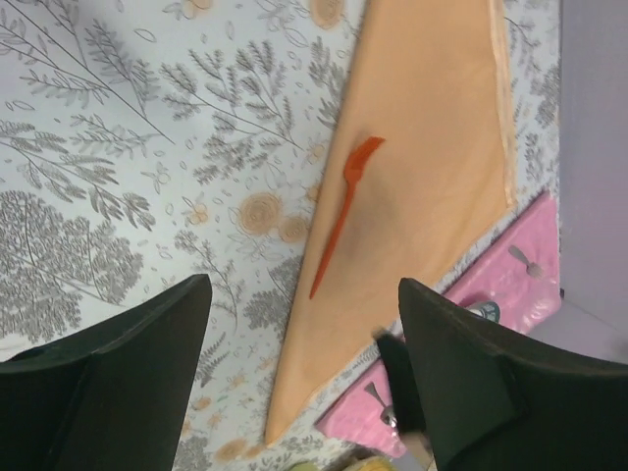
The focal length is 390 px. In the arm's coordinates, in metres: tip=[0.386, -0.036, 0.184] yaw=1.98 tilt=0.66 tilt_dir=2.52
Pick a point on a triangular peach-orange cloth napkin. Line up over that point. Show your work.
Triangular peach-orange cloth napkin: at (428, 88)
Going straight down, the gripper lands at: (176, 161)
Offset right in the image ≈ 0.229 m
Offset up in the image ≈ 0.026 m
Image right, in the arm's axes = (cos(yaw), sin(yaw)) = (cos(1.98), sin(1.98)) = (-0.398, 0.917)
Image up, in the arm's axes = (-sin(yaw), cos(yaw)) = (-0.917, -0.398)
Move = offset right · image right + offset up · image up = 0.229 · (-0.398, 0.917) + 0.026 · (-0.917, -0.398) = (-0.115, 0.200) m
Target = tip + move = (0.386, -0.036) + (-0.115, 0.200) = (0.271, 0.164) m
Length of the move = √((-0.115)² + 0.200²) = 0.231 m
Lined up to begin with (within 0.02 m)? 0.231 ≥ 0.02, so no
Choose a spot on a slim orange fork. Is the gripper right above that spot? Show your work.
Slim orange fork: at (358, 157)
Going straight down, the gripper lands at: (176, 161)
Offset right in the image ≈ 0.153 m
Offset up in the image ≈ -0.024 m
Image right, in the arm's axes = (cos(yaw), sin(yaw)) = (cos(1.98), sin(1.98)) = (-0.398, 0.917)
Image up, in the arm's axes = (-sin(yaw), cos(yaw)) = (-0.917, -0.398)
Move = offset right · image right + offset up · image up = 0.153 · (-0.398, 0.917) + (-0.024) · (-0.917, -0.398) = (-0.039, 0.150) m
Target = tip + move = (0.386, -0.036) + (-0.039, 0.150) = (0.347, 0.114) m
Length of the move = √((-0.039)² + 0.150²) = 0.155 m
Lined up (within 0.02 m)? 0.155 ≥ 0.02, so no
